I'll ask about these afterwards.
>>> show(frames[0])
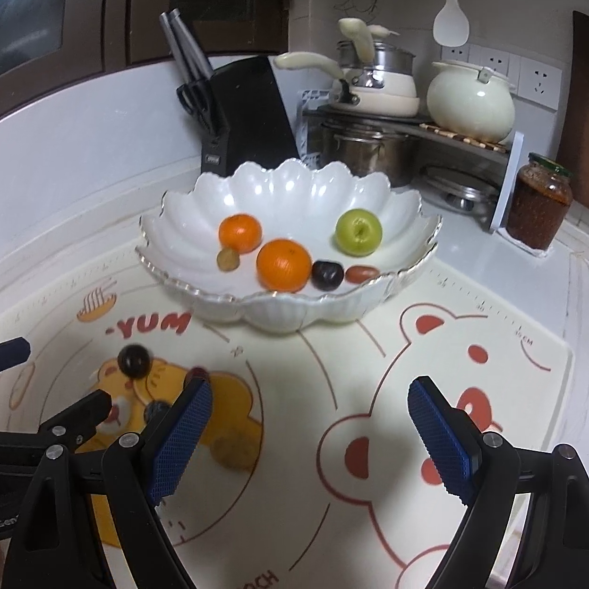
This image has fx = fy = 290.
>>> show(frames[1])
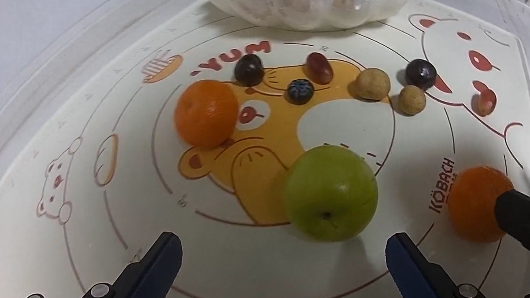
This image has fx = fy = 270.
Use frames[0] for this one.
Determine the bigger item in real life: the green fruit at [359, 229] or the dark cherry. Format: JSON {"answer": "green fruit"}
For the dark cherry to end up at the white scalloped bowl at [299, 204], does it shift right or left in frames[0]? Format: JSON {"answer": "right"}
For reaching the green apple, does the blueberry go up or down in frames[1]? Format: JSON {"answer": "down"}
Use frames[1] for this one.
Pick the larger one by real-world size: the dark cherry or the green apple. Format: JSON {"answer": "green apple"}
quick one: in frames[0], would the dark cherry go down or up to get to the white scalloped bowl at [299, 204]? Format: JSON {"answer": "up"}
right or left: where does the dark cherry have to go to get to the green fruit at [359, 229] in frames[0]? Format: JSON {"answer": "right"}
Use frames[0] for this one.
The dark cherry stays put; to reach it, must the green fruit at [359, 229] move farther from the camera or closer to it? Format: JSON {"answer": "closer"}
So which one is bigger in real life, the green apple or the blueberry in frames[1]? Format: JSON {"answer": "green apple"}
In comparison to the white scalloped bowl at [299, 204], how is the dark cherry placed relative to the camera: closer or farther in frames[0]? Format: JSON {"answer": "closer"}
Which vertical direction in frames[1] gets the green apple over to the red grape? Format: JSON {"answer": "up"}
